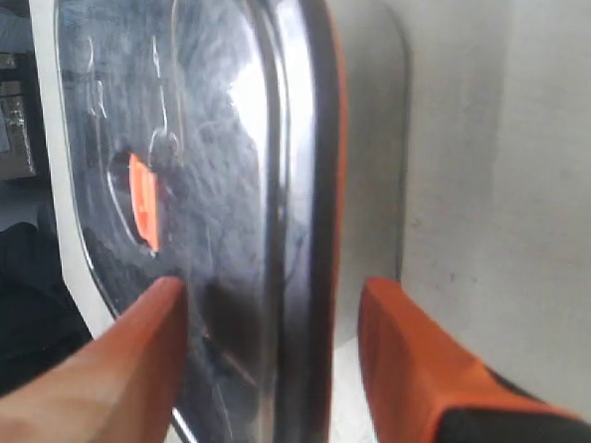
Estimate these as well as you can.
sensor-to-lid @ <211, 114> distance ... 4 inches.
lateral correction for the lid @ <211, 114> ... Left.
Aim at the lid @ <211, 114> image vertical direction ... Up.
